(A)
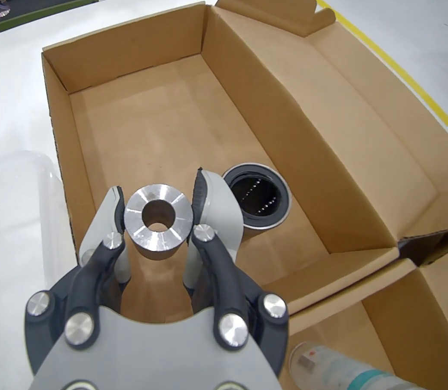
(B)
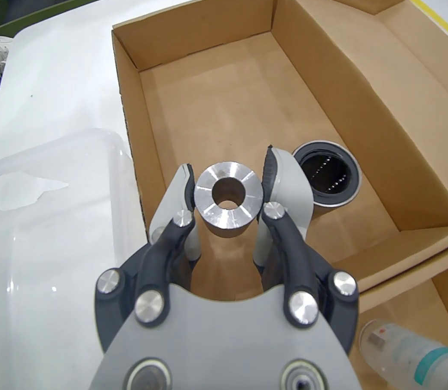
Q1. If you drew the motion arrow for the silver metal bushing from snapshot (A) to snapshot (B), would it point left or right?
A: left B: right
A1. B

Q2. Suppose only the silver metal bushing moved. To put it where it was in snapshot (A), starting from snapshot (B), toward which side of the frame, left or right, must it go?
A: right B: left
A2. B

